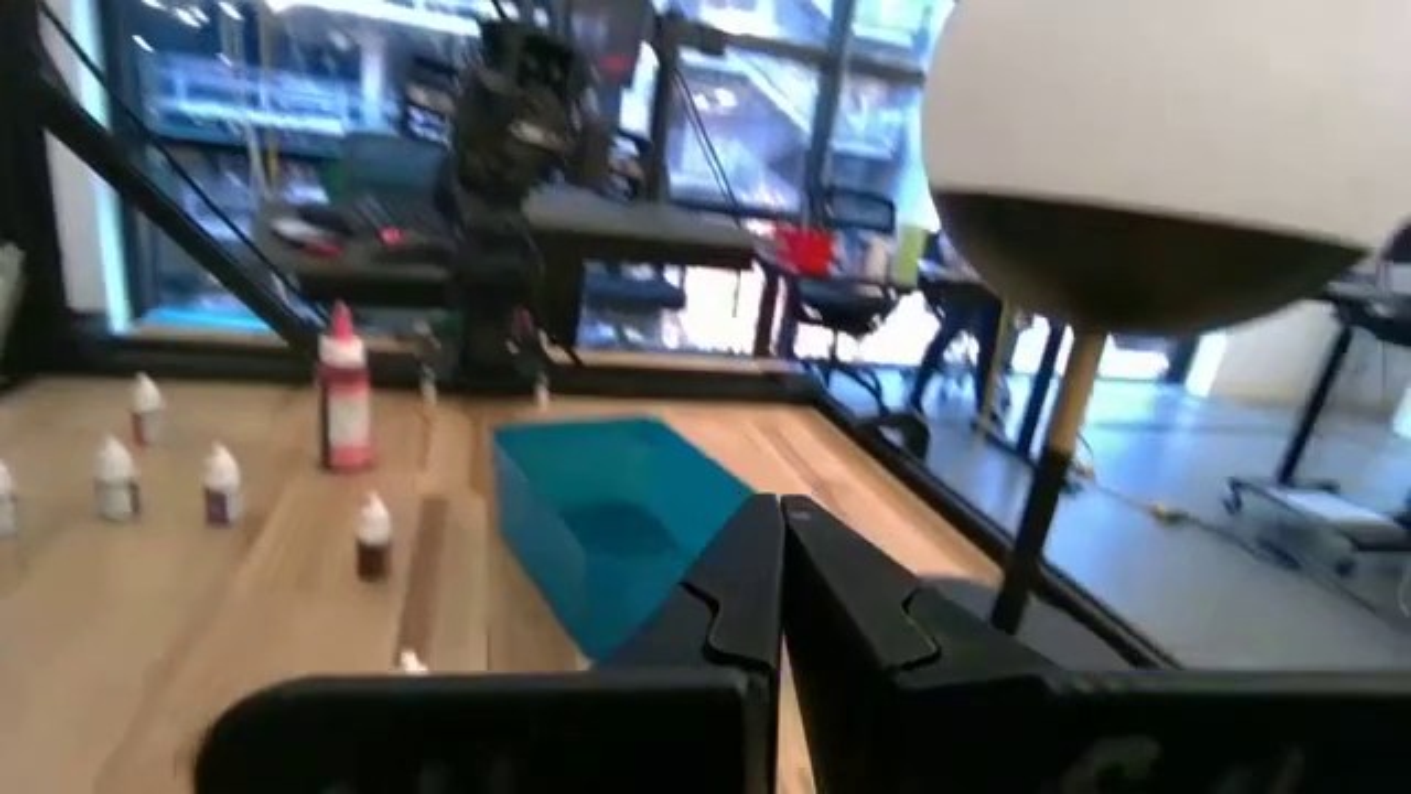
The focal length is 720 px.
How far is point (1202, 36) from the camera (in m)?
0.24
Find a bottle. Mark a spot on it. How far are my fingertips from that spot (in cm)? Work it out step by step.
Where the fingertips would meet: pixel (789, 520), depth ~ 10.9 cm
Bottle: pixel (345, 393), depth ~ 50.4 cm
Forward = object depth - fingertip depth = 50.4 - 10.9 = 39.5 cm
Right of the fingertips ~ -27.5 cm
Down from the fingertips ~ -2.2 cm
Straight-line distance = sqrt(forward**2 + right**2 + down**2) = sqrt(39.5**2 + (-27.5)**2 + (-2.2)**2) = 48.2 cm
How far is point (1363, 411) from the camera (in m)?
3.88
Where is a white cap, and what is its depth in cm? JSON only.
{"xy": [375, 519], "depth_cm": 39.7}
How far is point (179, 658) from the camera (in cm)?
32.8
